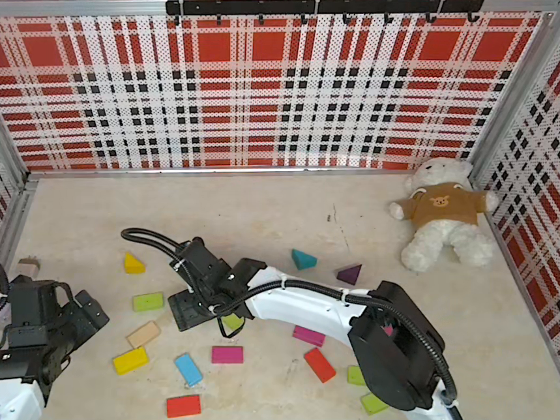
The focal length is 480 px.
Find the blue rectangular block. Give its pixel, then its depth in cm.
(190, 372), 90.3 cm
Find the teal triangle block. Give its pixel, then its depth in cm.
(304, 261), 104.7 cm
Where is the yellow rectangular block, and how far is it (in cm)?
(130, 360), 91.4 cm
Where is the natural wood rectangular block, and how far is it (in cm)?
(144, 334), 94.7 cm
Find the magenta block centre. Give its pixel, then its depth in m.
(219, 355), 0.919 m
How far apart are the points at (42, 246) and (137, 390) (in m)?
0.420
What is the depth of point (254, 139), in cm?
123.7
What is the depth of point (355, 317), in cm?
55.4
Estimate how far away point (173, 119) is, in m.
1.173
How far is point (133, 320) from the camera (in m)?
0.984
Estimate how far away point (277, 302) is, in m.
0.631
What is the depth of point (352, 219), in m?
1.145
